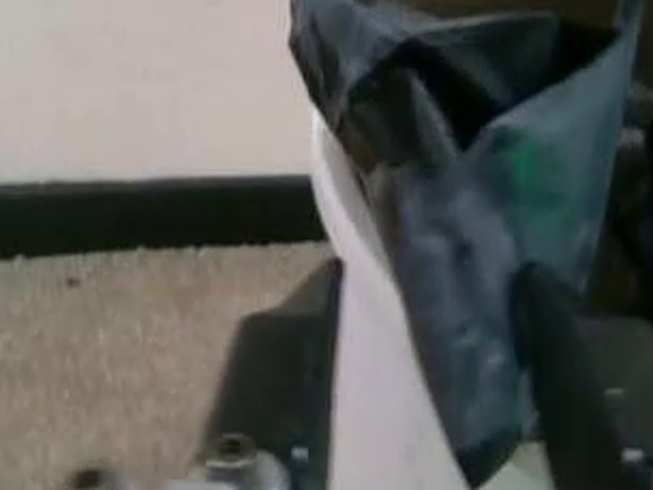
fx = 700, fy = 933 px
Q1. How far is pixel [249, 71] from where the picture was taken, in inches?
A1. 22.6 inches

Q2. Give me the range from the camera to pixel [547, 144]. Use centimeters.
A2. 14.0 centimeters

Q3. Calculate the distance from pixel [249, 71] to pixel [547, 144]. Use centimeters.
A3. 45.6 centimeters

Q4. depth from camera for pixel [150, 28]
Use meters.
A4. 0.544 meters

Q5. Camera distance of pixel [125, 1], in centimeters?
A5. 53.1 centimeters

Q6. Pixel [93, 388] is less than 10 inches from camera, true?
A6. no

